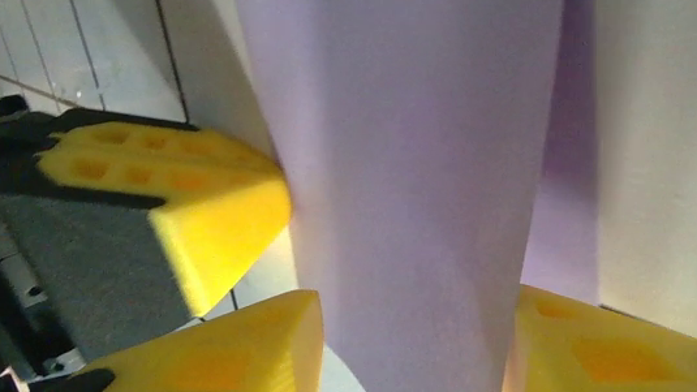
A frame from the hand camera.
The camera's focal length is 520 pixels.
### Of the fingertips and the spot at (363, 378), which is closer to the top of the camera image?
the fingertips

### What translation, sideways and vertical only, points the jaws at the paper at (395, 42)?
left: 2 millimetres, up: 40 millimetres

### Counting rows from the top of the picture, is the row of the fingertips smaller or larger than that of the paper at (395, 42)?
larger

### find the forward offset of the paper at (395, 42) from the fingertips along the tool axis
33 millimetres

